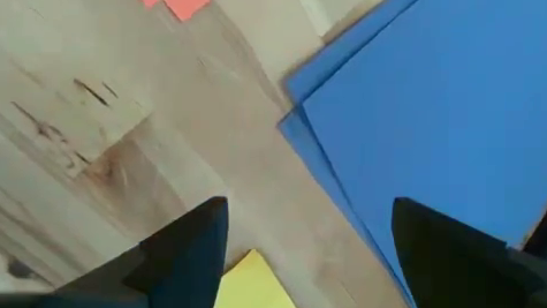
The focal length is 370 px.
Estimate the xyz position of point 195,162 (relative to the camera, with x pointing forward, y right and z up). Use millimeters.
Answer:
(173, -36, -4)

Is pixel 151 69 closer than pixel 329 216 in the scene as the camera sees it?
Yes

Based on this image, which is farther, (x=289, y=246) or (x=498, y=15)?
(x=498, y=15)

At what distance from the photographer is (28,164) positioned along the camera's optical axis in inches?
5.62

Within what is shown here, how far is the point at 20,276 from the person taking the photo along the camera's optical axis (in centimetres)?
14.6

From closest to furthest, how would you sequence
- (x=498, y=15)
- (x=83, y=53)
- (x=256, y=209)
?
1. (x=83, y=53)
2. (x=256, y=209)
3. (x=498, y=15)

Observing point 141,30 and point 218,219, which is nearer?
point 218,219

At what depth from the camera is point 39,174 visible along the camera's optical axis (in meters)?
0.145

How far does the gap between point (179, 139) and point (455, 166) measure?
0.196 metres

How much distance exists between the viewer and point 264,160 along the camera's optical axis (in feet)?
0.620

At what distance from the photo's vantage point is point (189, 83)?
6.58 inches

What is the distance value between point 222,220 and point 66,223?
89 millimetres

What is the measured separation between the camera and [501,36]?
0.267 m

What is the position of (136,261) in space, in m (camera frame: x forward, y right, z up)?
(0.068, -0.025, -0.019)

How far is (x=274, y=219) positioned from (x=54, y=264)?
0.100 metres

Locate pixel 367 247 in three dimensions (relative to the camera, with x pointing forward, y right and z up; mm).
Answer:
(230, 58, -58)

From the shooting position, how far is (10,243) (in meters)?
0.143

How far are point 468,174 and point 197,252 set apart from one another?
249 mm

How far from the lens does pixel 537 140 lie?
1.013 feet

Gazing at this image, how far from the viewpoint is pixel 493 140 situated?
27.9 centimetres

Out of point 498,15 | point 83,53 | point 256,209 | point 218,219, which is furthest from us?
point 498,15

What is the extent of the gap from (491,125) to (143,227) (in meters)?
0.252

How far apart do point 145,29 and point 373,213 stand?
162mm
